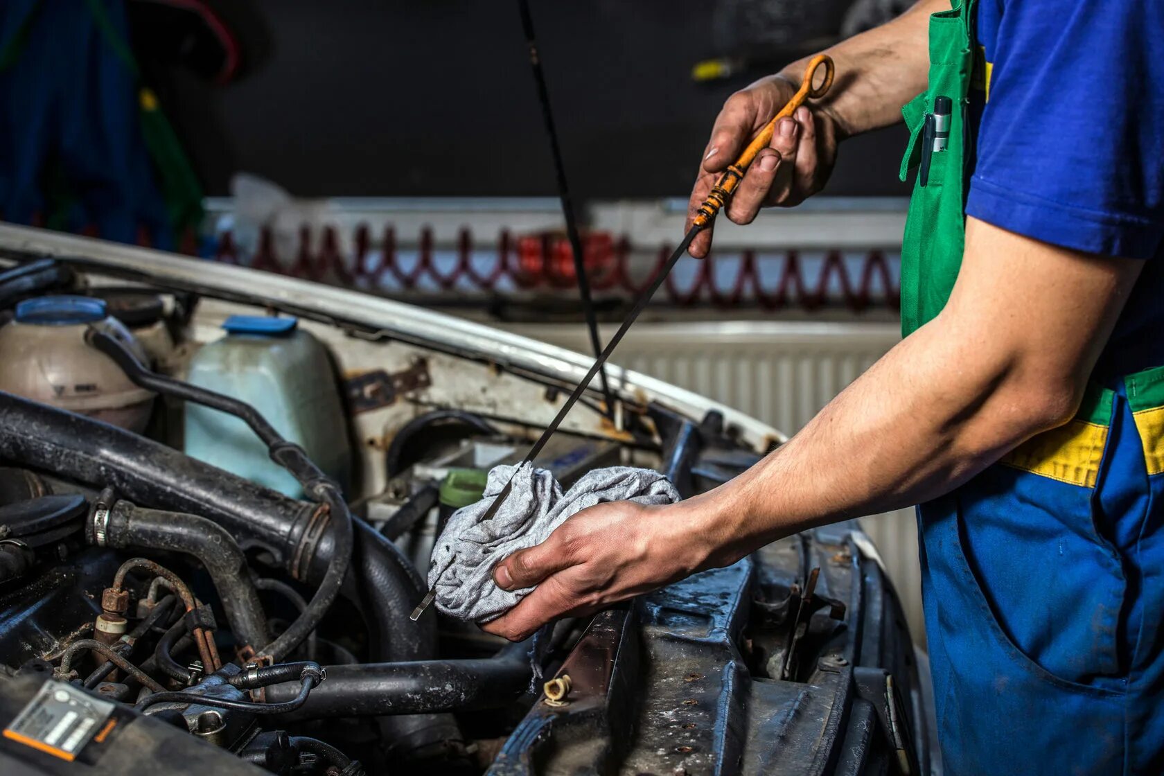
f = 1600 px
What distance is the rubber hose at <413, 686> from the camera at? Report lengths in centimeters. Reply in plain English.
In camera coordinates, the rubber hose at <413, 686> has a depth of 102.2 cm.
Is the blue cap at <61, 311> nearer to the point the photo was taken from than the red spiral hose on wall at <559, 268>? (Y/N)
Y
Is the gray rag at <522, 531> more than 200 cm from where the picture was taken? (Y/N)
N
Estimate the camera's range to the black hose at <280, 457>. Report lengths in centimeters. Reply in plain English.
The black hose at <280, 457> is at a depth of 121.4 cm.
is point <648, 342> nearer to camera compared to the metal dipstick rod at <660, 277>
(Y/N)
N
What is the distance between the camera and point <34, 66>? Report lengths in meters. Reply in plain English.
Measured from the camera, point <34, 66> is 2.497 m away.
